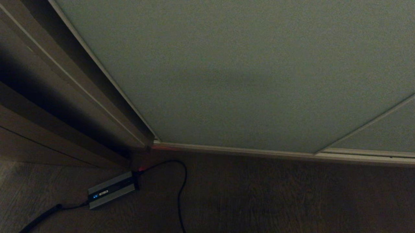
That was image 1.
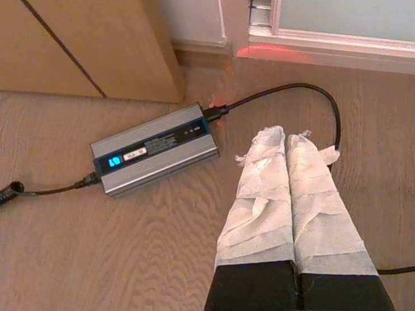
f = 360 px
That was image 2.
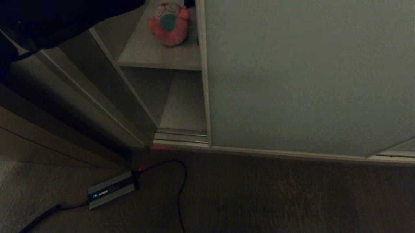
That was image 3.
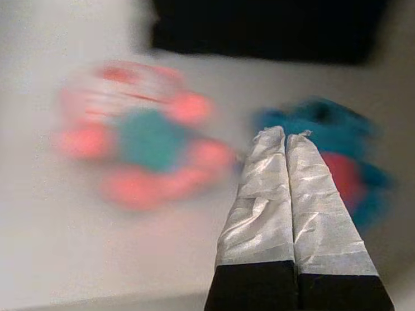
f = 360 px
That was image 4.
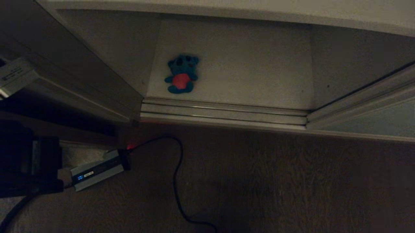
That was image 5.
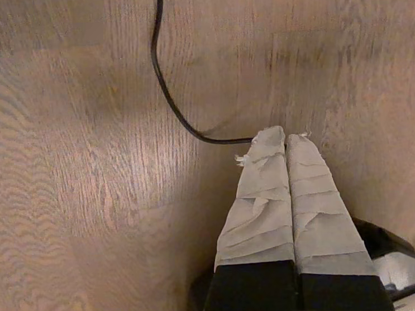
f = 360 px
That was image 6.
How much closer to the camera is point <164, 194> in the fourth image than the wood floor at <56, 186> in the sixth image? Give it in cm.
26.7
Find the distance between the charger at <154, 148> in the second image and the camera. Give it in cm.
68.8
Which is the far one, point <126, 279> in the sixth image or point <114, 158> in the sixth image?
point <126, 279> in the sixth image
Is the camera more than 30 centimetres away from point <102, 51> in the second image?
yep
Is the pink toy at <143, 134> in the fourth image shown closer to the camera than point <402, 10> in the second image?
yep
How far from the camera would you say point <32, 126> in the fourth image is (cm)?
41.8
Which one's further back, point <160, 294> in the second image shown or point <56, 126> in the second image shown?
point <56, 126> in the second image shown
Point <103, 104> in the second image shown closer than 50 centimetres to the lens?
nope
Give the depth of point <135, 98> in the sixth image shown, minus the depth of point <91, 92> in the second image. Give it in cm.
-14.8
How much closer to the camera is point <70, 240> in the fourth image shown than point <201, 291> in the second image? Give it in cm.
31.7
